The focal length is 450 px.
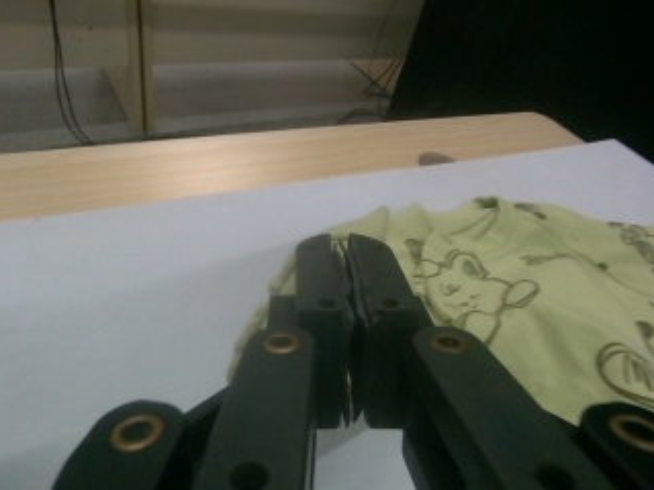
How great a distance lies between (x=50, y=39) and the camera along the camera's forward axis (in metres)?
1.06

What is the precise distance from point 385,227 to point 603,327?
13.7 centimetres

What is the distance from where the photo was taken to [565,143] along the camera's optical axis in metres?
0.55

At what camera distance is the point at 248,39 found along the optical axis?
1376 millimetres

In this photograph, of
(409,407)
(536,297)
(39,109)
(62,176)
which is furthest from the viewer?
(39,109)

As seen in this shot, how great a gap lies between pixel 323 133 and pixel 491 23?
105.4 cm

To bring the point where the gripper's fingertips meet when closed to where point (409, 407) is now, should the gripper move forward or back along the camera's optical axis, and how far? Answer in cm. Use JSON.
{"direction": "back", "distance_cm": 3.9}

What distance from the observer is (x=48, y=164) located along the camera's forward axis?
31.6cm

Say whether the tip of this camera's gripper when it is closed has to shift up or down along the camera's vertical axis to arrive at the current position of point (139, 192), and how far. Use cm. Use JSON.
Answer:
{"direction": "up", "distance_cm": 4.6}

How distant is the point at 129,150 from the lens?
0.35 meters

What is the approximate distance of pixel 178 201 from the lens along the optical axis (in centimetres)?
29.3

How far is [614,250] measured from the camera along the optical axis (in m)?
0.36

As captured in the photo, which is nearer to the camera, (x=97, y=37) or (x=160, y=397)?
(x=160, y=397)

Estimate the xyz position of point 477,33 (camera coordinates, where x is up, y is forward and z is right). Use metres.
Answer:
(0.592, 1.264, 0.417)

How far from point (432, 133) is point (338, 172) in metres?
0.15

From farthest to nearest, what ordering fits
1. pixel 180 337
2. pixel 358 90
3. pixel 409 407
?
pixel 358 90
pixel 180 337
pixel 409 407

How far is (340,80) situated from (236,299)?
5.868 feet

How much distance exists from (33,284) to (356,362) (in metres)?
0.21

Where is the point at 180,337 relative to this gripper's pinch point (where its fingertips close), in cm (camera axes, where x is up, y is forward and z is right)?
(-4.0, 10.9, -7.7)

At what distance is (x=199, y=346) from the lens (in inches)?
8.74

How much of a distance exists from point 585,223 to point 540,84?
950 mm

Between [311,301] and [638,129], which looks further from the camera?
[638,129]

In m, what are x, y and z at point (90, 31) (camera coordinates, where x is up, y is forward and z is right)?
(0.561, 1.115, -0.619)

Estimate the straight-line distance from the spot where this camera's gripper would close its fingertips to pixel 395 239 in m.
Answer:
0.20

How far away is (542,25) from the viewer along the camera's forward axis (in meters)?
1.17

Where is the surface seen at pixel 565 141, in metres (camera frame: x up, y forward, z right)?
(0.125, 0.553, 0.286)
